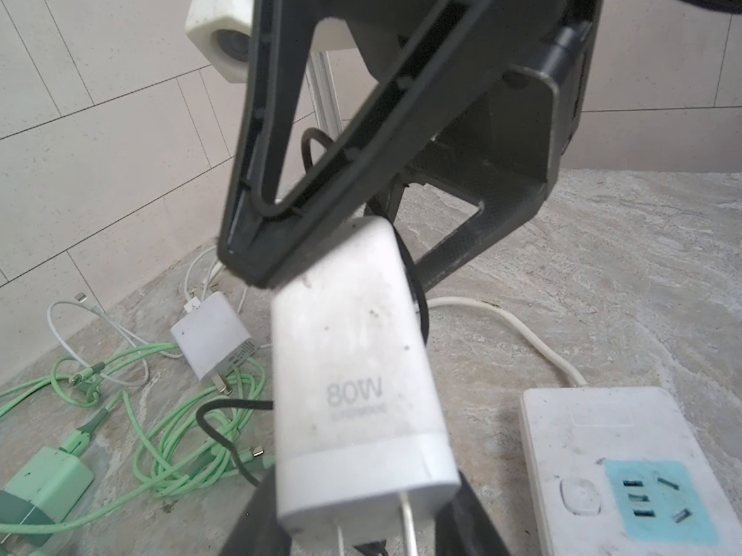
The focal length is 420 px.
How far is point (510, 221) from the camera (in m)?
0.148
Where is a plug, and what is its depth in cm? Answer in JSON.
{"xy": [355, 397], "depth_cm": 7.8}
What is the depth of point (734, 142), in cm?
48.3
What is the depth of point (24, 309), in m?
0.460
